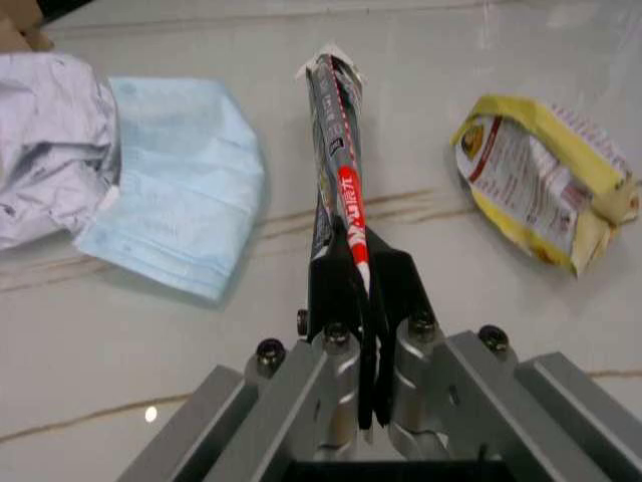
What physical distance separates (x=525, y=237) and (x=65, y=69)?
0.298 m

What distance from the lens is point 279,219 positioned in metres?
0.188

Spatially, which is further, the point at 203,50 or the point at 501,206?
the point at 203,50

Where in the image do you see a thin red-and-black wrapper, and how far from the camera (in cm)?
[340, 170], 13.7 cm

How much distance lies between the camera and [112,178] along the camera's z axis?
20.6 centimetres

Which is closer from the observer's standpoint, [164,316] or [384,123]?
[164,316]

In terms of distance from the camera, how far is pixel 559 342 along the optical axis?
132mm

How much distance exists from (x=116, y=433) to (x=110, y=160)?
14.1cm

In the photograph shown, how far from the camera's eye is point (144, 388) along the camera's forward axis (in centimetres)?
13.3

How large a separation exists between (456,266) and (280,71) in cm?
22.5

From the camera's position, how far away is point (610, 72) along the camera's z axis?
0.262m

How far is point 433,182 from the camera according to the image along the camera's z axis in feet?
0.648

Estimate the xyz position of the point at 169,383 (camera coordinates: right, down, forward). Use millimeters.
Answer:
(-62, 44, 134)

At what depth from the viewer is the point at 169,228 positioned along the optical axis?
17.8 centimetres

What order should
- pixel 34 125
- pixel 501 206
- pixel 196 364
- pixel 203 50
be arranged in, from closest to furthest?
pixel 196 364 → pixel 501 206 → pixel 34 125 → pixel 203 50

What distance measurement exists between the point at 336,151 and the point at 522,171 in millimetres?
99

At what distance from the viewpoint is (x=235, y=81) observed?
0.993 ft

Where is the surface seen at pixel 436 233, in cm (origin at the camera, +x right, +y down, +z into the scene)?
(6.3, -0.4, 17.3)
